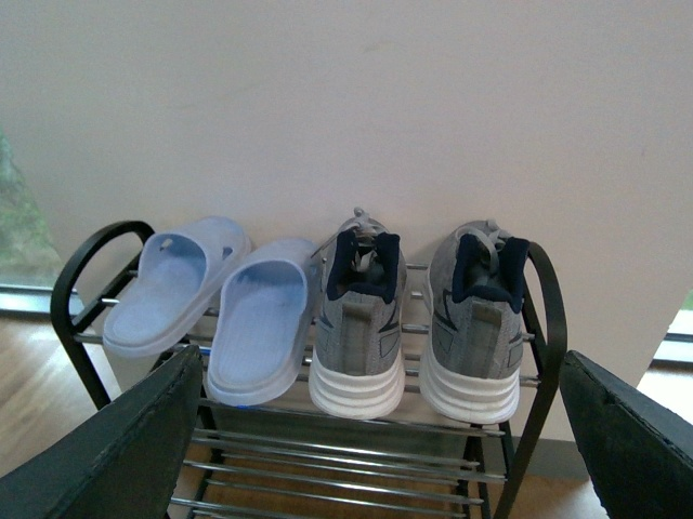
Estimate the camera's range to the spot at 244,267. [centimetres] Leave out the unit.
49

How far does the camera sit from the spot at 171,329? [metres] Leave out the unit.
0.44

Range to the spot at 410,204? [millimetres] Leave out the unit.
539

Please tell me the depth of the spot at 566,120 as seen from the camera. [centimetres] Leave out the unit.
47

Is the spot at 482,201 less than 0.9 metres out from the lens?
Yes.

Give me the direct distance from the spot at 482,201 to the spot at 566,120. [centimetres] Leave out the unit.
13

